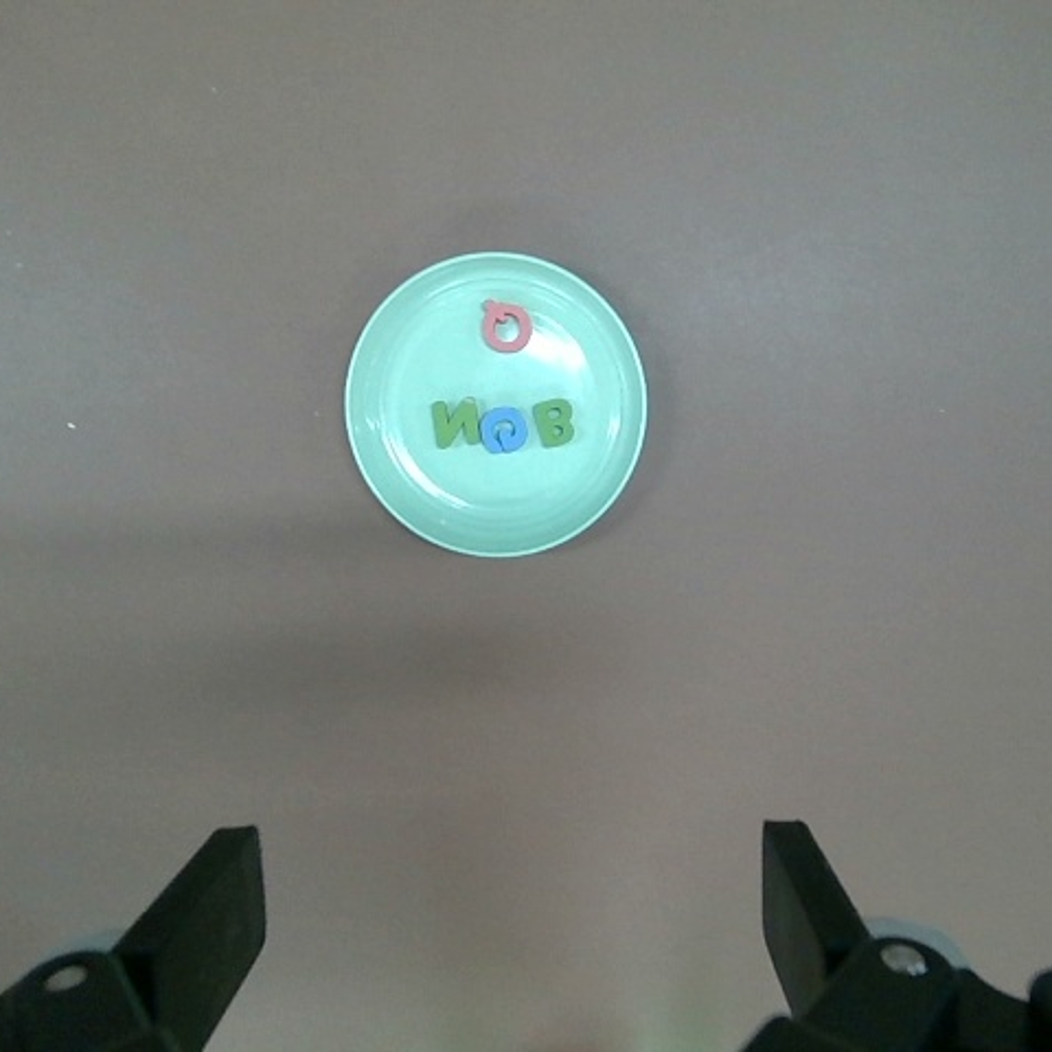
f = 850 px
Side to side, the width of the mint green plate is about 20 cm.
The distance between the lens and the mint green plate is 58 cm.
